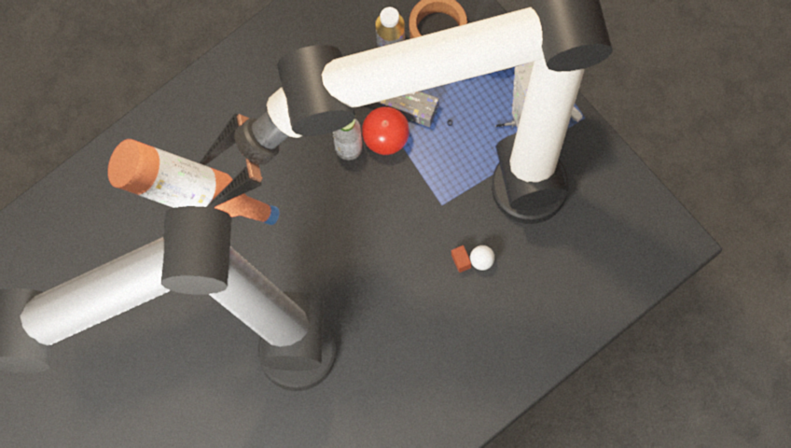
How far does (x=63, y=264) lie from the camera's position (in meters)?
4.393

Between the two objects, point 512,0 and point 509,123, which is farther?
point 512,0

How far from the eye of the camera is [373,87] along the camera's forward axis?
3.834 m

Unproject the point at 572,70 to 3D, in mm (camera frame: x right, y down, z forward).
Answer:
(254, -221, 3758)

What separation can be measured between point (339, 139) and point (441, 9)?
0.326m

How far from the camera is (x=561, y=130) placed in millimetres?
4054

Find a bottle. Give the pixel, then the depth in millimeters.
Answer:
[178,181], 3985 millimeters

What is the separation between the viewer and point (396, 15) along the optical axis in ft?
14.353

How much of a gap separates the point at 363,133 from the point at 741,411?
1.232 meters

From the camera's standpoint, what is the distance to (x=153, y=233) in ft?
14.456

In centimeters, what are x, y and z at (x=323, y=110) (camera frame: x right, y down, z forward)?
(-10.7, -16.7, 384.9)

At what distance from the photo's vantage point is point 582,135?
444.3 centimetres

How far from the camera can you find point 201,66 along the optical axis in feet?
14.748

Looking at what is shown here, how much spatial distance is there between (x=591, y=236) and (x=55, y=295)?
39.00 inches

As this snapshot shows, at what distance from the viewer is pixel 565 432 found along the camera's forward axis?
522.3 centimetres

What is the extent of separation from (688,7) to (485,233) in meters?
1.284

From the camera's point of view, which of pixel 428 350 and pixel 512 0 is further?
pixel 512 0
